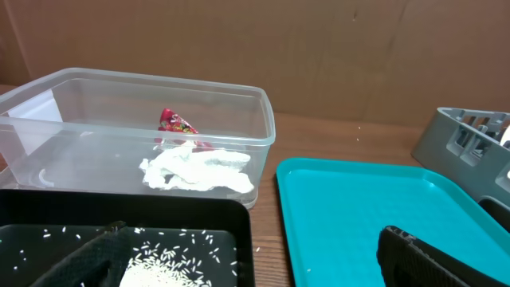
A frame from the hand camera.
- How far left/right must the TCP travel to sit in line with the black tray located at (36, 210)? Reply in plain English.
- To line the gripper up with the black tray located at (36, 210), it needs to move 8.9 inches left.
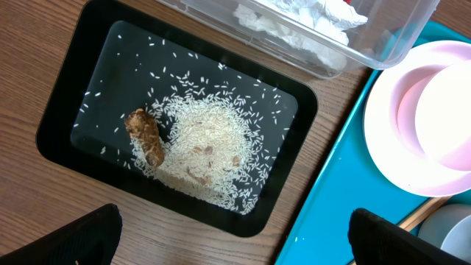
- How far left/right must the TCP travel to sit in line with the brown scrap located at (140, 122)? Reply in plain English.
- To line the gripper up with the brown scrap located at (140, 122), it needs to move 4.3 inches left.
